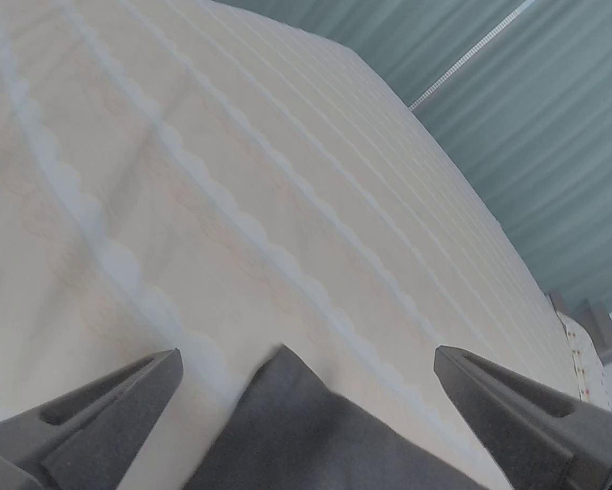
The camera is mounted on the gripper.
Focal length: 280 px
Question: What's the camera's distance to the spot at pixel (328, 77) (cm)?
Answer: Approximately 48.4 cm.

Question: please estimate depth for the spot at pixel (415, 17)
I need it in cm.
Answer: 94.9 cm from the camera.

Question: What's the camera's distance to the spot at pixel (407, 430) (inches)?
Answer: The spot at pixel (407, 430) sits about 6.7 in away.

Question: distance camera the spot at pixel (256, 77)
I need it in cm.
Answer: I'd say 29.3 cm.

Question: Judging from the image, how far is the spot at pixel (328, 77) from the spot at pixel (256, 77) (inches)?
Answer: Somewhere around 9.9 in.

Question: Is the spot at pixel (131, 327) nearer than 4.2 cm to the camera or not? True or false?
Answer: False

